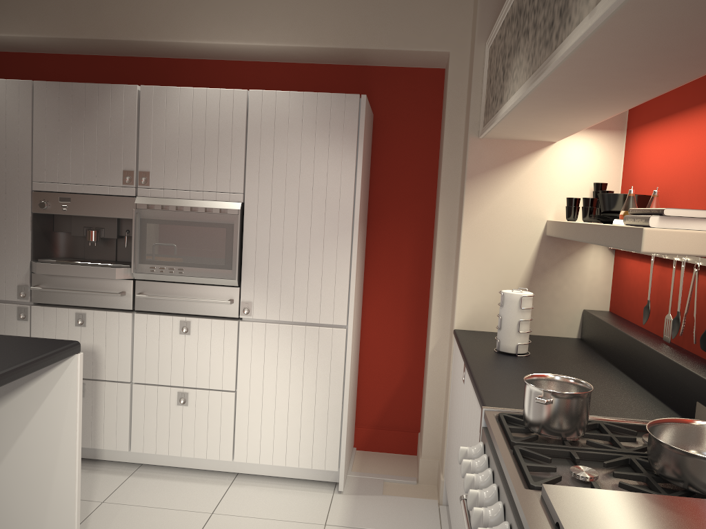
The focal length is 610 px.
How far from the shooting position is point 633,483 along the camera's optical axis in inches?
61.7

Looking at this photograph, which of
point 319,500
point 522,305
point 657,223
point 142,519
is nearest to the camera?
point 657,223

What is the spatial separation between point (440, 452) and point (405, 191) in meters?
1.68

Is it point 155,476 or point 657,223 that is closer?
point 657,223

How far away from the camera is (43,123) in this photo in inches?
138

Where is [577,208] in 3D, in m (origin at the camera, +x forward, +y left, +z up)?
(3.10, -1.14, 0.27)

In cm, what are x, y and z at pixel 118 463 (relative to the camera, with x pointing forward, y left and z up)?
(377, 144, -125)

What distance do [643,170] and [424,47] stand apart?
1411mm

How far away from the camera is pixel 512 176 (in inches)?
131

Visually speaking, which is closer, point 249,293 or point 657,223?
point 657,223

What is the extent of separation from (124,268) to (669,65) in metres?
2.91

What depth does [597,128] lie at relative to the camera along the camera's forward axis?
3.26m

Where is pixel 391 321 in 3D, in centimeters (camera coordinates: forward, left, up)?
(416, -26, -41)

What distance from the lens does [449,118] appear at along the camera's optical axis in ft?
11.8

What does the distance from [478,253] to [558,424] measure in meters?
1.69

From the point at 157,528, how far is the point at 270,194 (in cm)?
182

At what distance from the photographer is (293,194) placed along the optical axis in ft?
11.2

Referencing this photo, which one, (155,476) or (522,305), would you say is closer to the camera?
(522,305)

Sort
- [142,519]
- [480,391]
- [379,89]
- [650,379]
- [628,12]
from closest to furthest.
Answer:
[628,12] → [480,391] → [650,379] → [142,519] → [379,89]

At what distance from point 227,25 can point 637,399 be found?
2980mm

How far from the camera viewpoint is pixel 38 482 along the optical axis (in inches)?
103

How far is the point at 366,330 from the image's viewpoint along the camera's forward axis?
4175mm

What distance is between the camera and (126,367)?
3.57 m
